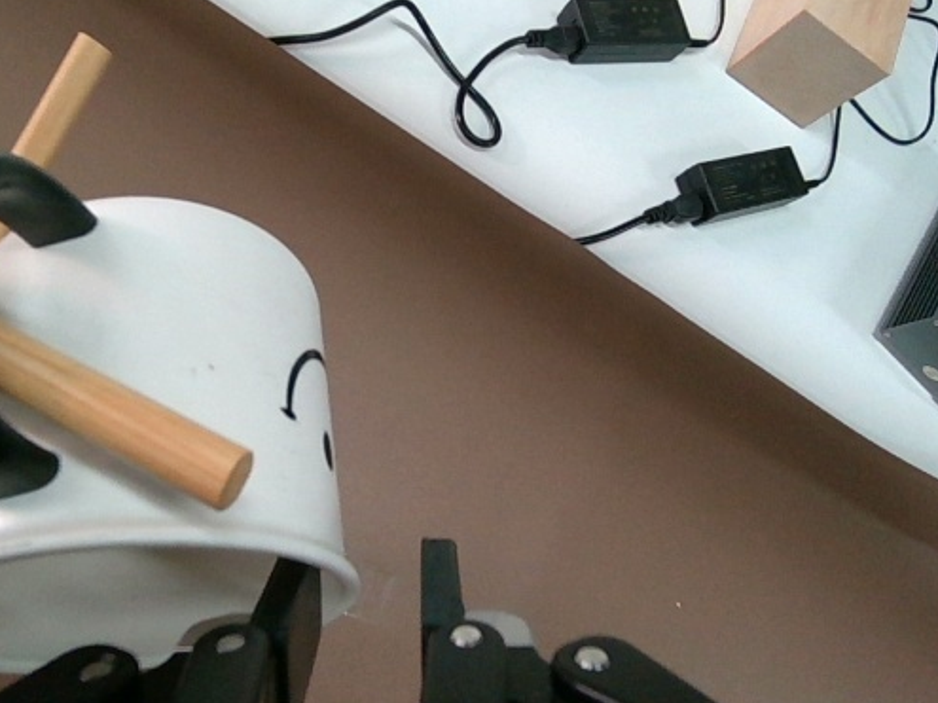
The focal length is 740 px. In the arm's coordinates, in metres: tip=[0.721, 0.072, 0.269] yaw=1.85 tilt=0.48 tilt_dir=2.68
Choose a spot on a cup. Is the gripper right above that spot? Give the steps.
Cup: at (177, 298)
Where the gripper would land: (243, 536)
Gap right in the picture: about -0.046 m
Gap up in the picture: about 0.059 m
Picture right, in the arm's axes = (cos(yaw), sin(yaw)) = (cos(1.85), sin(1.85)) = (-0.276, 0.961)
Picture up, in the arm's axes = (-sin(yaw), cos(yaw)) = (-0.961, -0.276)
Move = gap right * picture right + gap up * picture up = -0.046 * (-0.276, 0.961) + 0.059 * (-0.961, -0.276) = (-0.044, -0.060) m
New position = tip + move = (0.721, 0.072) + (-0.044, -0.060) = (0.677, 0.012) m
Length of the move = sqrt((-0.044)^2 + (-0.060)^2) = 0.074 m
Lined up (within 0.02 m)? 0.074 >= 0.02, so no
